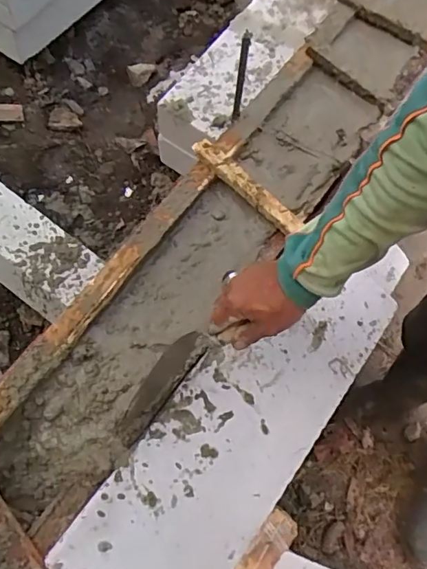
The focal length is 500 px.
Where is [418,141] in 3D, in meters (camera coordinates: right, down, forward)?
(0.165, -0.115, 0.408)

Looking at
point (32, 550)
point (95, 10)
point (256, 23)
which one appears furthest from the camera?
point (95, 10)

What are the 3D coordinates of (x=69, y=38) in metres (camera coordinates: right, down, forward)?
(-0.331, -0.565, 1.142)

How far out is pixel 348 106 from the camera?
34.07 inches

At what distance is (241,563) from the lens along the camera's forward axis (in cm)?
63.7

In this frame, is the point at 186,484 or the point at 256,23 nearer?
the point at 186,484

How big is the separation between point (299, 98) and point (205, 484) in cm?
63.2

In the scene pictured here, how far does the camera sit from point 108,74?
47.31 inches

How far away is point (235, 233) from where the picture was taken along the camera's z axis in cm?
76.2

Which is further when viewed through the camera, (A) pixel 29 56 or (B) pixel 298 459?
(A) pixel 29 56

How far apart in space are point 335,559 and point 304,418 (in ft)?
1.558

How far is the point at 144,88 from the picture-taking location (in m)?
1.208

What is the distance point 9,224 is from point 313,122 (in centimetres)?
53.2

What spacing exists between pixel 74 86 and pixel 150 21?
275mm

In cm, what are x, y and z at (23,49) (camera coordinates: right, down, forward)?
(-40.9, -50.6, 106.4)

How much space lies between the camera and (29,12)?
3.279 ft

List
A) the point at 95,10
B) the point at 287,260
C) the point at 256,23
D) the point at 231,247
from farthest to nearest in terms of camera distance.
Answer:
the point at 95,10 → the point at 256,23 → the point at 231,247 → the point at 287,260

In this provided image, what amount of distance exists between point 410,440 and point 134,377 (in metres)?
0.742

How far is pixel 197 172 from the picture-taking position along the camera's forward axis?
2.506 ft

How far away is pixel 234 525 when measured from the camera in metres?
0.648

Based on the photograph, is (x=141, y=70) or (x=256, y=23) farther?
(x=141, y=70)

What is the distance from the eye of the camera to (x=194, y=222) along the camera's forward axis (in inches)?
29.85

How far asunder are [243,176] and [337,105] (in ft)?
0.815
